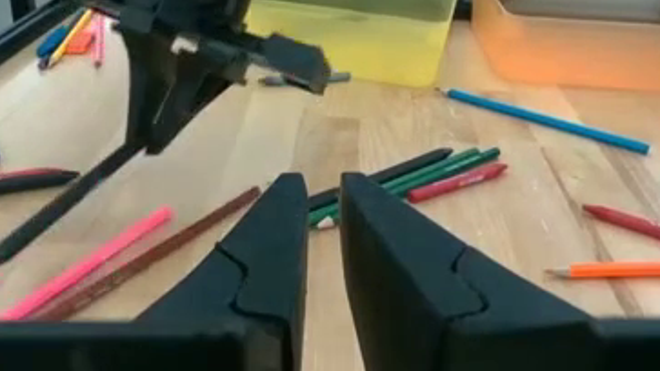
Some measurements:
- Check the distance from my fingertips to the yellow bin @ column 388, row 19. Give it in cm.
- Close to 44.9 cm.
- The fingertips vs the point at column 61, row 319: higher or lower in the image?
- In the image, the fingertips appear higher than the point at column 61, row 319.
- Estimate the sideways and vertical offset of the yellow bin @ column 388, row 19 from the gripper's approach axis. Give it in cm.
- Shift 9.6 cm right and 5.7 cm down.
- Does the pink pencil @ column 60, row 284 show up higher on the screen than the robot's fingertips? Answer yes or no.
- No.
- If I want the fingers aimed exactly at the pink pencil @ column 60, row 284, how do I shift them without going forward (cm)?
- Roughly 12.1 cm left and 14.1 cm down.
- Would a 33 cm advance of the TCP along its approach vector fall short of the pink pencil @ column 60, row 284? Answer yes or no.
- No.
